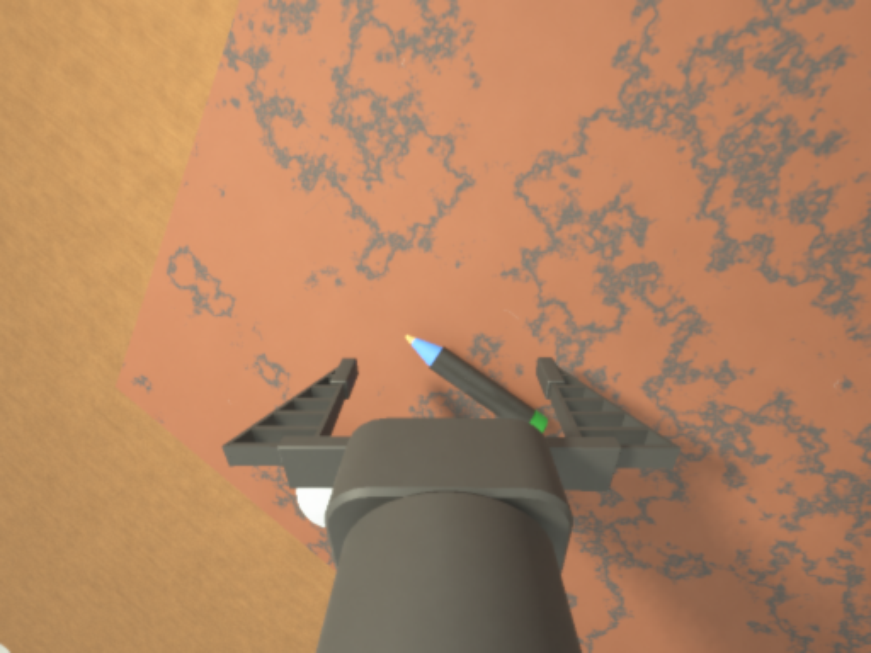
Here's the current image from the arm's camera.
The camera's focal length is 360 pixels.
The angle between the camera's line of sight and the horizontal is 68°.
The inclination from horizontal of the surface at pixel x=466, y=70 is 0°.
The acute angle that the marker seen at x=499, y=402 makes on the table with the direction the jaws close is 32°.
